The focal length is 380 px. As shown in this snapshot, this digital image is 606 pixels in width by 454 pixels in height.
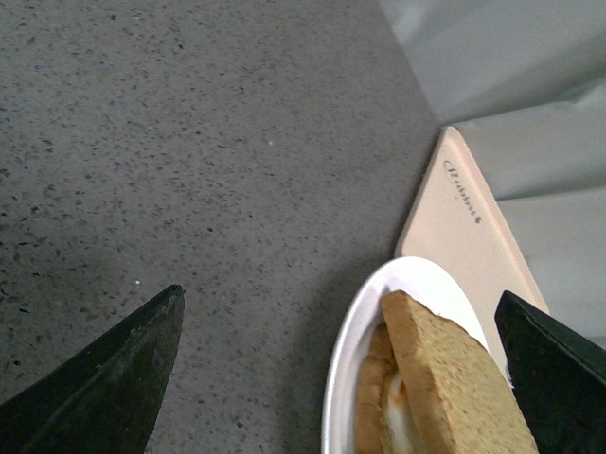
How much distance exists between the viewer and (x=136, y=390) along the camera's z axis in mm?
77

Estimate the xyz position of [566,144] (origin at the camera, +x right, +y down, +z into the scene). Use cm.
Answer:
(29.9, -10.0, 42.4)

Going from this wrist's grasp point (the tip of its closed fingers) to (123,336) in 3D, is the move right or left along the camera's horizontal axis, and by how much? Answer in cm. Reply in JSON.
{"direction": "left", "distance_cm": 4.7}

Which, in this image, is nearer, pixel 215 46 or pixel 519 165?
pixel 215 46

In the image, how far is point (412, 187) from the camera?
0.377 metres

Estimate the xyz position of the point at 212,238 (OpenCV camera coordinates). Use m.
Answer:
(-0.047, 0.003, 0.195)

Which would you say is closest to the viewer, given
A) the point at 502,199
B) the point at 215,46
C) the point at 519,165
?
the point at 215,46

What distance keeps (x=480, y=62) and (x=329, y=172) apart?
26.0 centimetres

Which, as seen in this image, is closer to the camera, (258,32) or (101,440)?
(101,440)

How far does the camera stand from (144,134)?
0.181m

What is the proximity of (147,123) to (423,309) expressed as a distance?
7.73 inches

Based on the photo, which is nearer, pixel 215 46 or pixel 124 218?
pixel 124 218

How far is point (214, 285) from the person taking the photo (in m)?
0.190

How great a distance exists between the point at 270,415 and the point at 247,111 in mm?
177

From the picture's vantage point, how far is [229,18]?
9.58 inches

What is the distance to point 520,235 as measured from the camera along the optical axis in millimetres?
531

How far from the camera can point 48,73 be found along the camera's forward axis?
157 mm

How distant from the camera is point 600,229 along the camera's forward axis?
0.470 meters

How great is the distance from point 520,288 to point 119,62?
1.857ft

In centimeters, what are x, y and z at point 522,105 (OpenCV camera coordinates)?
(24.8, -14.4, 42.3)

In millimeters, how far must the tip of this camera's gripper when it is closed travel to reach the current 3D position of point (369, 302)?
136

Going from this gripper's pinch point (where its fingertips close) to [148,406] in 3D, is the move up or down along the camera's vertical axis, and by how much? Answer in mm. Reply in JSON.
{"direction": "down", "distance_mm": 20}

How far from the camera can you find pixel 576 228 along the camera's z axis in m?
0.485

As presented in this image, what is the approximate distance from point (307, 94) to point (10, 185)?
0.204 meters

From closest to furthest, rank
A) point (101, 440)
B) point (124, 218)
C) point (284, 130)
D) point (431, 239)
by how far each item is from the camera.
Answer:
1. point (101, 440)
2. point (124, 218)
3. point (284, 130)
4. point (431, 239)

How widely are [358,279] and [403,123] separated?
20.3 centimetres

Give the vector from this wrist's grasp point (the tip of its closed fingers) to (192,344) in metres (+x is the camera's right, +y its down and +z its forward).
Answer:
(-0.061, 0.034, 0.073)
